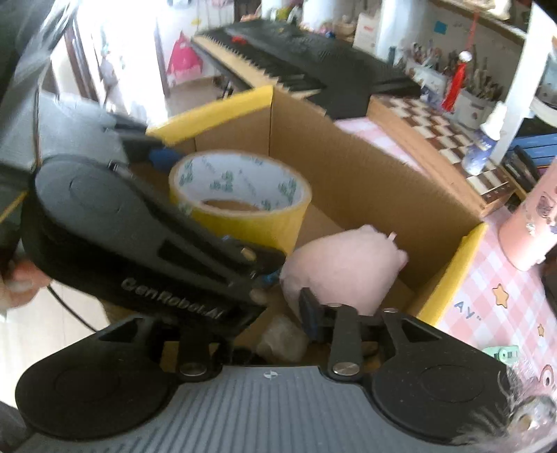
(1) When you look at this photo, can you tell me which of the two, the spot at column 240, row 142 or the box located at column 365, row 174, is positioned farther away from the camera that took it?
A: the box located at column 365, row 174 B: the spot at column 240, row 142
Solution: B
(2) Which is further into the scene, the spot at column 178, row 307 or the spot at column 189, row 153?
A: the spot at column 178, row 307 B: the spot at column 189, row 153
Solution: B
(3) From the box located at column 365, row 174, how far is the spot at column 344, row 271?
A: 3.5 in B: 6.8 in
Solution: A
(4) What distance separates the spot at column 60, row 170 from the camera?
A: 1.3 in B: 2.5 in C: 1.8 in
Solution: B
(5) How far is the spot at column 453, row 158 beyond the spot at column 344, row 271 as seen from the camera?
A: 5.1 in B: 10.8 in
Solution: A
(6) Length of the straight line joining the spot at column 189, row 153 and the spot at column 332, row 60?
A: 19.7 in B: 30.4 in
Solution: A
